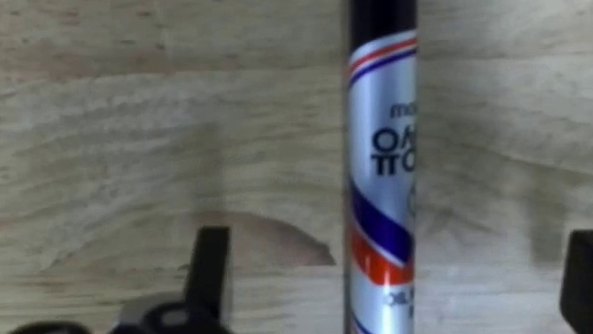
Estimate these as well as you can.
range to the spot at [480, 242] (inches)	7.1
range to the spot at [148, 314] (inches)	4.6
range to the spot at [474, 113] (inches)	6.8
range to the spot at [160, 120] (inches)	7.0
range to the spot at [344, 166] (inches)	7.0
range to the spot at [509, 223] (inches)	7.1
